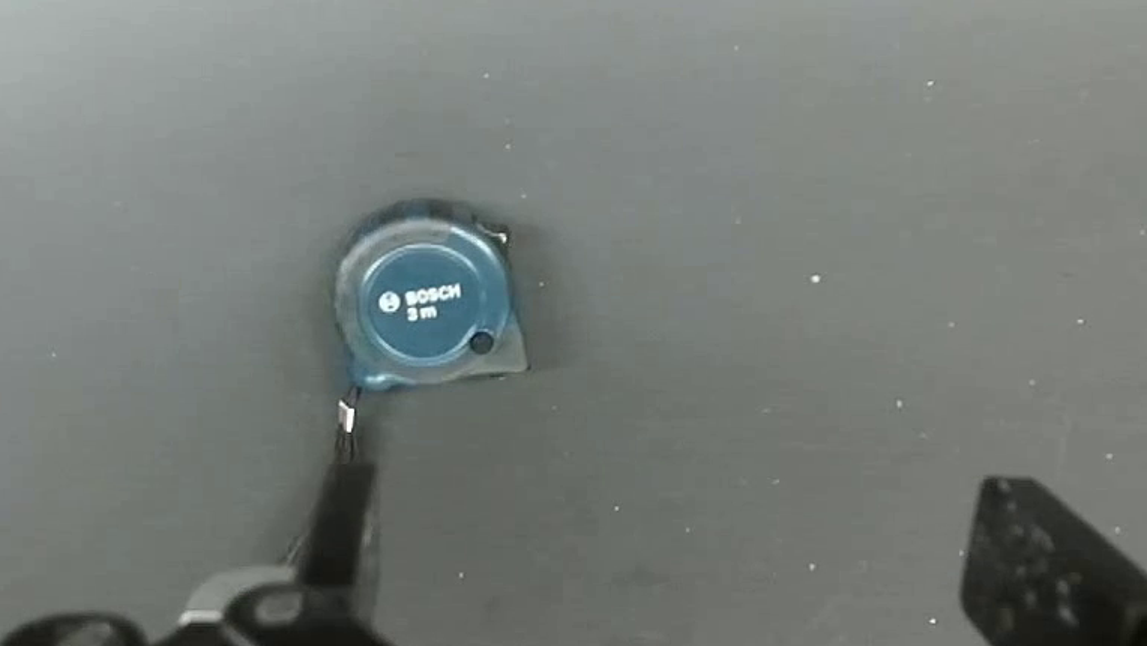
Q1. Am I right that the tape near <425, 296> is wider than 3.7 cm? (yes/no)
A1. yes

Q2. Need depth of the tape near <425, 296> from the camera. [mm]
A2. about 362 mm

